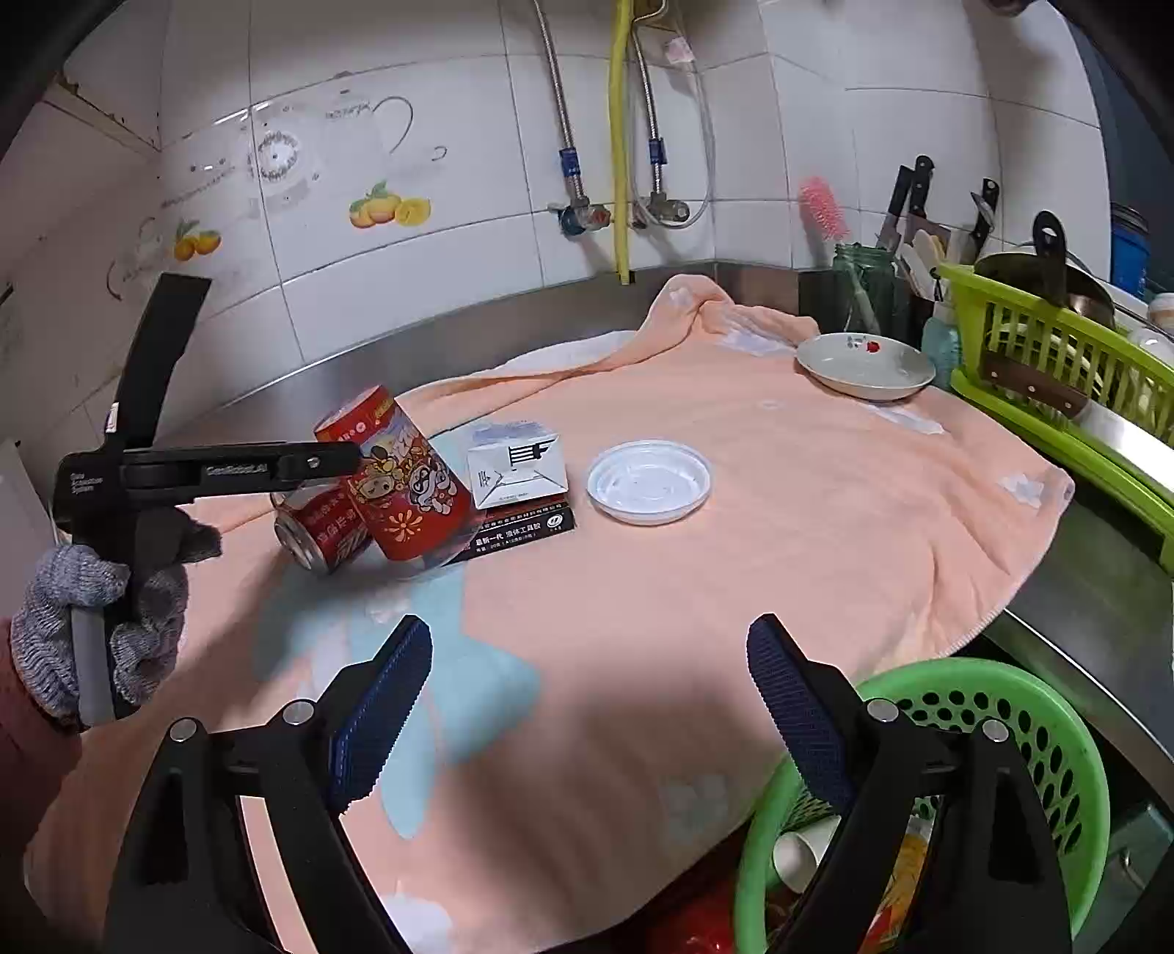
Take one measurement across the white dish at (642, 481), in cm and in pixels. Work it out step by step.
True size ≈ 9.3 cm
Edge pixels: (587, 483), (711, 483)
Size in pixels = 711 - 587 = 124 px
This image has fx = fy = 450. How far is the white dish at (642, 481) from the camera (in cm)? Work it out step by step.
Depth = focal length × true size / size in pixels = 450 × 9.3 / 124 = 33.8 cm
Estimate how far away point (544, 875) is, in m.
0.14
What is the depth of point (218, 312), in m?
0.36
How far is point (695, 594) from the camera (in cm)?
25.6
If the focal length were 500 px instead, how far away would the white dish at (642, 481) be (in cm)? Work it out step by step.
Depth = focal length × true size / size in pixels = 500 × 9.3 / 124 = 37.5 cm
